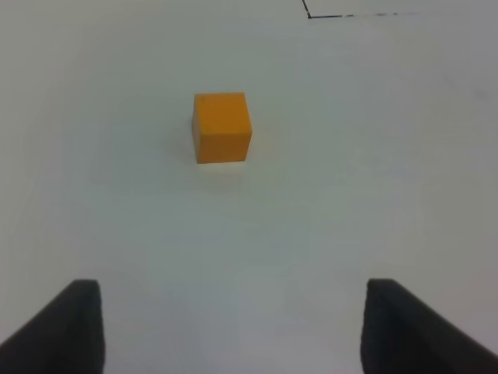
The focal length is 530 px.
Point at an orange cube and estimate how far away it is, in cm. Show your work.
Position in the image: (222, 130)
Endpoints: (219, 94), (223, 161)
Size in pixels = sqrt((223 - 219)^2 + (161 - 94)^2) = 67 px
Physical size: about 5.3 cm
Depth = focal length * physical size / size in pixels = 530 * 5.3 / 67 = 41.9 cm
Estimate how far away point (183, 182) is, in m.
0.410
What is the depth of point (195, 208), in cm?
39.8
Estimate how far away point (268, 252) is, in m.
0.383
